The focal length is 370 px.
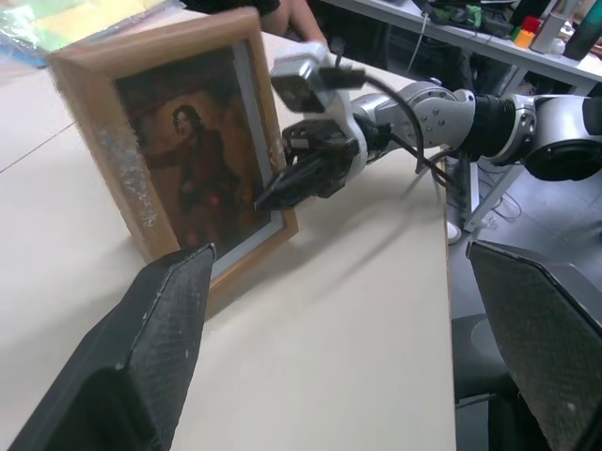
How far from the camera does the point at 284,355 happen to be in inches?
10.15

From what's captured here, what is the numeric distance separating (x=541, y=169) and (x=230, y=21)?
0.320 m

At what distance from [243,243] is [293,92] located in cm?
11.4

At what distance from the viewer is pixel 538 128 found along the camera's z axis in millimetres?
352

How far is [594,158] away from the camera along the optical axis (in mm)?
337

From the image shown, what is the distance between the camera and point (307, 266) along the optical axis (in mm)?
311

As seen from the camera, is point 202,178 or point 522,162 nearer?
point 202,178

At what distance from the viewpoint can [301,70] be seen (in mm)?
245

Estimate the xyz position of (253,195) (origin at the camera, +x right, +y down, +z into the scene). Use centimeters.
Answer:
(-3.4, -2.2, 26.5)

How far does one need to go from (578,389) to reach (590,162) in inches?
14.59

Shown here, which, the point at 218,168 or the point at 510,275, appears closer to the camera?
the point at 510,275

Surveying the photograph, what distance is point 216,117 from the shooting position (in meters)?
0.226

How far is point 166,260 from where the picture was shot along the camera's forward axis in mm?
82

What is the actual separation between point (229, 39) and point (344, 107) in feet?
0.330

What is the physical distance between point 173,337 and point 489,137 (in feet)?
1.226

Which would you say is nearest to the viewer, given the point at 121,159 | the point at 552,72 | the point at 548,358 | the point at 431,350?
the point at 548,358

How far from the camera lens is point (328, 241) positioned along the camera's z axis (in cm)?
33.4

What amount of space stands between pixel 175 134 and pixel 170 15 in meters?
0.483

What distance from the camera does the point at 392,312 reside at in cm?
29.9

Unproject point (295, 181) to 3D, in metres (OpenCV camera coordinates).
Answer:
(-0.004, -0.033, 0.274)

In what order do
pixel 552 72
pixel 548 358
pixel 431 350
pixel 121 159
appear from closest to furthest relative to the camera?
pixel 548 358 < pixel 121 159 < pixel 431 350 < pixel 552 72

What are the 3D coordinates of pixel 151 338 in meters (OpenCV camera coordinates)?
(-0.025, 0.019, 0.062)
